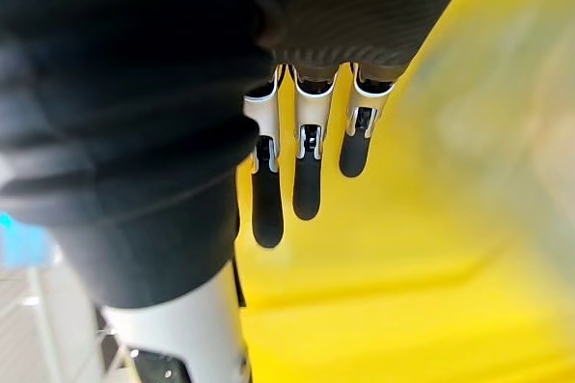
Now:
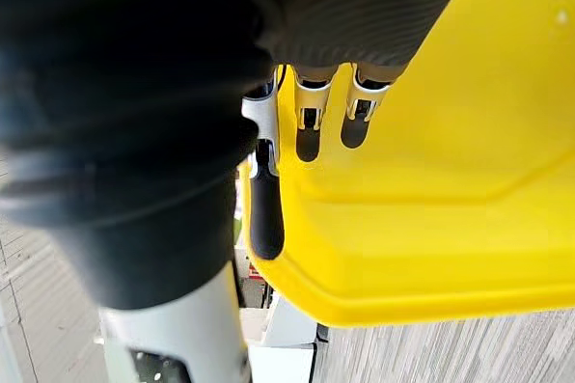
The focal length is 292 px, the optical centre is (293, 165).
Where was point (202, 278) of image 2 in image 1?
on the gripper
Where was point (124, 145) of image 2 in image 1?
on the gripper
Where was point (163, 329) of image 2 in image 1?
on the gripper
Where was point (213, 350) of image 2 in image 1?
on the gripper
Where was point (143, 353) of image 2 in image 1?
on the gripper
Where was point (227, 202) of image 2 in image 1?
on the gripper
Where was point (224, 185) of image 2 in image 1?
on the gripper
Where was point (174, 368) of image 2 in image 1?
on the gripper
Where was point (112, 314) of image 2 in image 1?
on the gripper
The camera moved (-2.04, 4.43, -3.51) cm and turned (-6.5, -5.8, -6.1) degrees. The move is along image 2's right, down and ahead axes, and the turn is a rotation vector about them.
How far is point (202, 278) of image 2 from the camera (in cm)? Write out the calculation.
Match in image 1: it moves with the camera, so can't triangulate
Depth ≈ 6.8 cm
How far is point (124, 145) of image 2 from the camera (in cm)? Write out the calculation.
Match in image 1: it moves with the camera, so can't triangulate
Depth ≈ 4.8 cm
